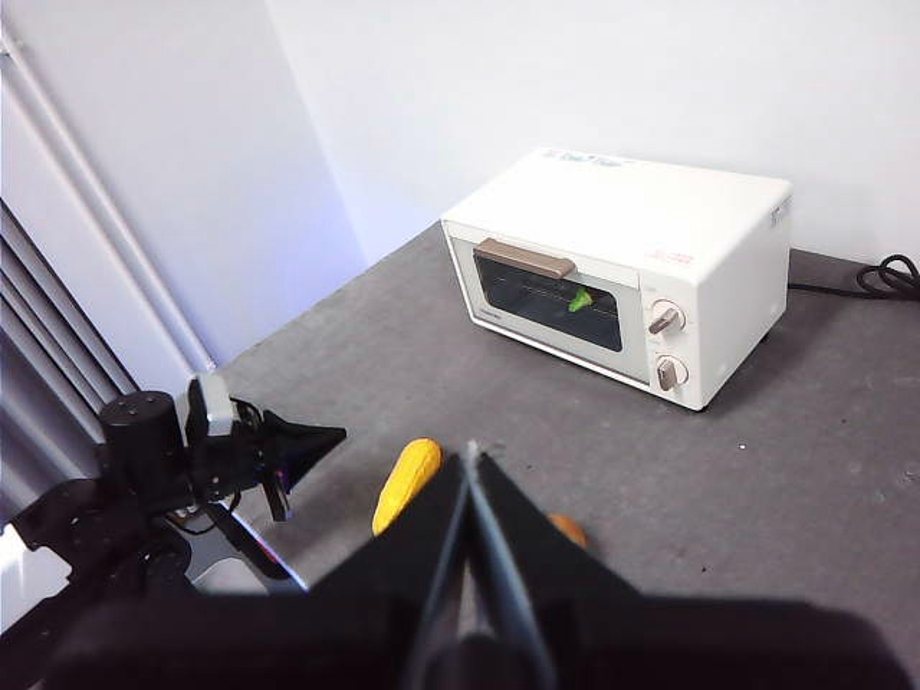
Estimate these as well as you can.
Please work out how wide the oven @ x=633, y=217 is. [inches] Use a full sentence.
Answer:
The span of the oven @ x=633, y=217 from edge to edge is 10.7 in.
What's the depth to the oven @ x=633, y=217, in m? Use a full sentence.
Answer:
The oven @ x=633, y=217 lies at roughly 0.712 m from the camera.
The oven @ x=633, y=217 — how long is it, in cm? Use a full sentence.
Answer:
Along its longest axis, the oven @ x=633, y=217 measures 41.5 cm.
